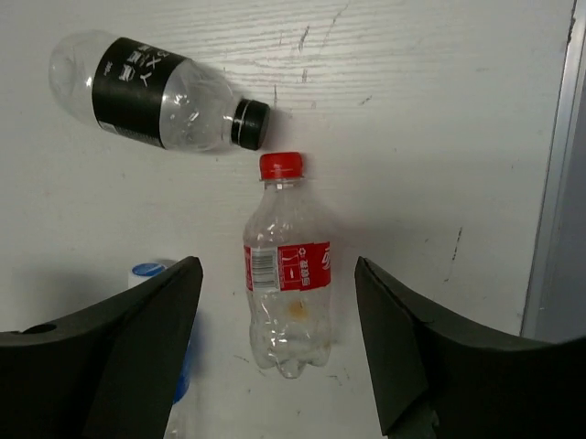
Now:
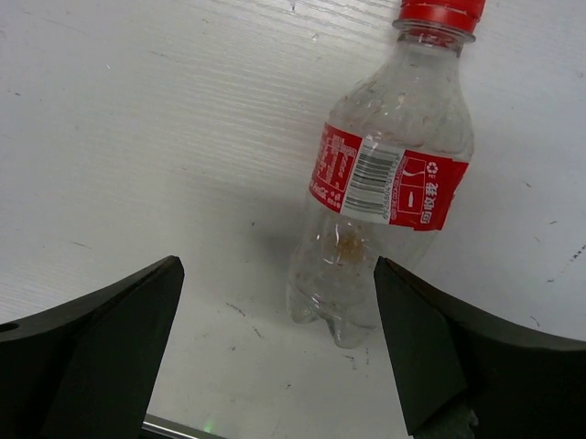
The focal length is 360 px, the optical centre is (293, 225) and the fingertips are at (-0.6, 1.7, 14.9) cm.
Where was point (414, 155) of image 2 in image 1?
[286, 248]
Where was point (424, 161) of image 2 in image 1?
[295, 249]
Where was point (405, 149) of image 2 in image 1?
[277, 246]
